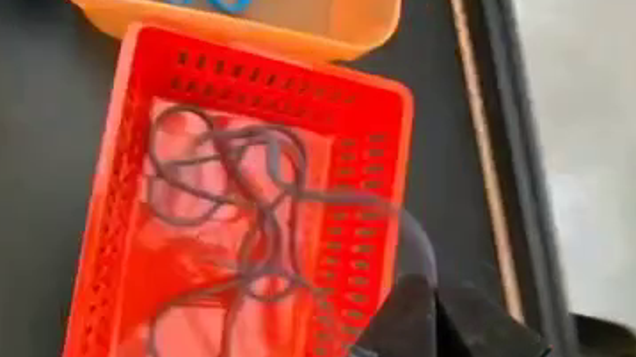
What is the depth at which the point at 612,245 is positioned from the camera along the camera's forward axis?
4.510 feet

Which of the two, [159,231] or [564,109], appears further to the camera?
[564,109]

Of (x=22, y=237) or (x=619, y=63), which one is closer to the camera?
(x=22, y=237)

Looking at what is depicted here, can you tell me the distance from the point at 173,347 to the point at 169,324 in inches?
0.40

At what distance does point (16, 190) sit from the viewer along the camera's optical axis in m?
0.245

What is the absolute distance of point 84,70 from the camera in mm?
257

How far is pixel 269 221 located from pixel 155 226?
0.050 meters

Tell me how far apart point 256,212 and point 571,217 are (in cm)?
124.3

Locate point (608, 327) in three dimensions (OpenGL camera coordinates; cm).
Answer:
(17.5, -9.0, -33.0)

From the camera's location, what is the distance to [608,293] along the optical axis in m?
1.356

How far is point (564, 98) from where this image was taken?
1357 millimetres

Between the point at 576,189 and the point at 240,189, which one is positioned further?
the point at 576,189

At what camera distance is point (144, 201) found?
256 mm

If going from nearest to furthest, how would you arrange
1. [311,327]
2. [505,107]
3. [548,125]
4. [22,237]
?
1. [22,237]
2. [311,327]
3. [505,107]
4. [548,125]

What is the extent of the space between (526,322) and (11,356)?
0.834 feet

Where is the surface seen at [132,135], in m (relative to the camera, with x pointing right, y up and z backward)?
(-0.071, 0.016, -0.232)

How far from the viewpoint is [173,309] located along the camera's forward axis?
0.838 feet

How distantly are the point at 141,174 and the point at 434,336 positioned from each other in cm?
20.2

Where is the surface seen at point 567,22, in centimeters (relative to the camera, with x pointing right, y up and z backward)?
(60.9, 38.1, -137.9)

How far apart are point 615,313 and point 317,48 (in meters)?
1.408

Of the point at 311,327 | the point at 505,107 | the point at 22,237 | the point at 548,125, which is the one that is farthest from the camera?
the point at 548,125

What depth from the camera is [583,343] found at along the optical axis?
1.082 ft

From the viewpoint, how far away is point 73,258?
0.249m
